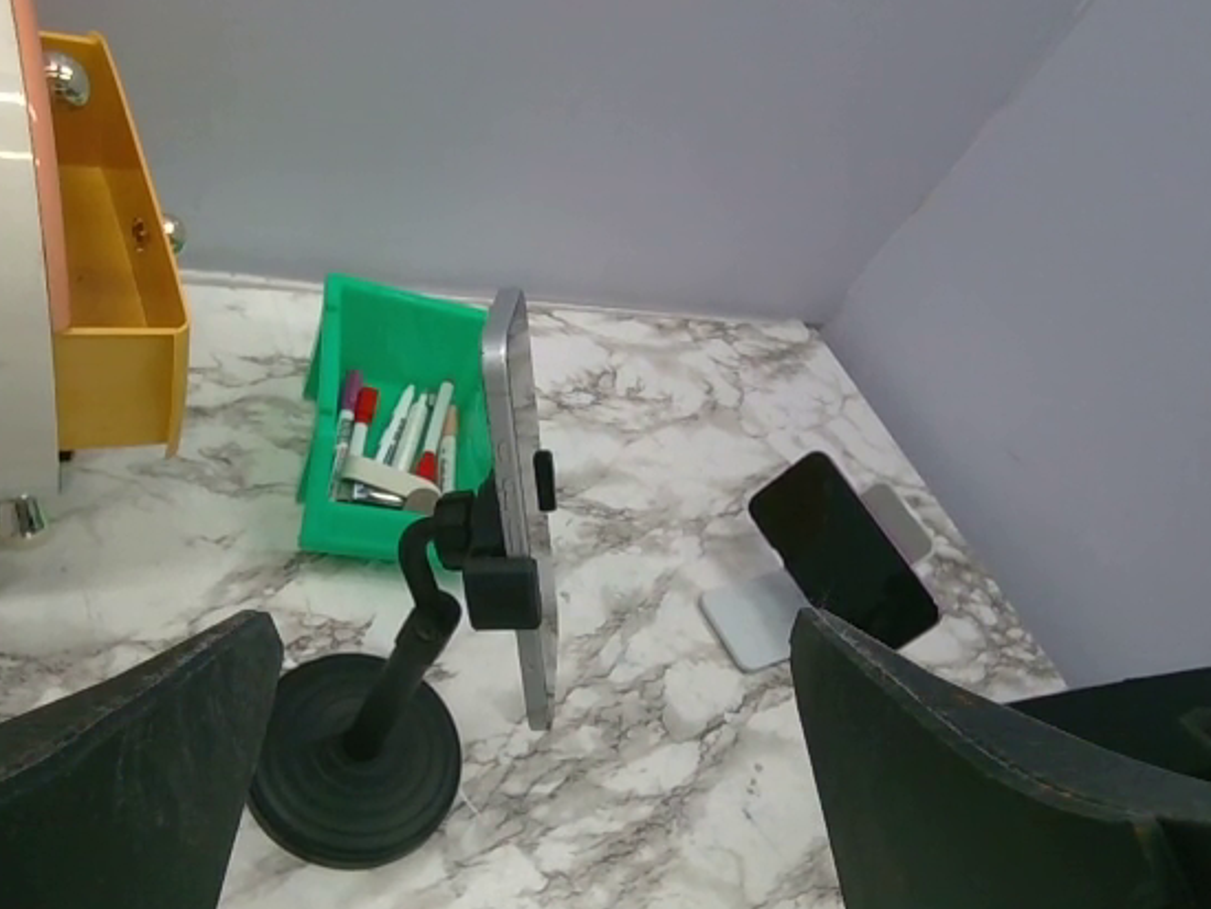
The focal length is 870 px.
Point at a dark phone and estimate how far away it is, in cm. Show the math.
Pixel: (817, 522)
Endpoints: (780, 475), (904, 643)
Size in pixels = sqrt((904 - 780)**2 + (643 - 475)**2) = 209 px
True size ~ 14.4 cm
Depth = focal length * true size / size in pixels = 870 * 14.4 / 209 = 59.9 cm
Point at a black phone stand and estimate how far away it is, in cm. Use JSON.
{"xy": [362, 758], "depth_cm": 43.0}
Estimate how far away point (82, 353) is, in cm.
33.2
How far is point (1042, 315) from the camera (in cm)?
78.0
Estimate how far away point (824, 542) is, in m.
0.601
